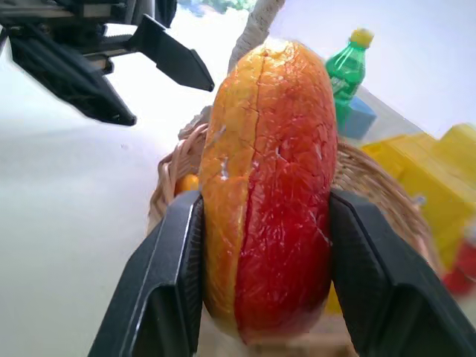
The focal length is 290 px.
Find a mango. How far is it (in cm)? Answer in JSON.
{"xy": [268, 187], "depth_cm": 7.4}
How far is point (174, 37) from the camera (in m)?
0.203
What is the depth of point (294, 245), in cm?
7.2
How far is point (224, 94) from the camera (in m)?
0.093
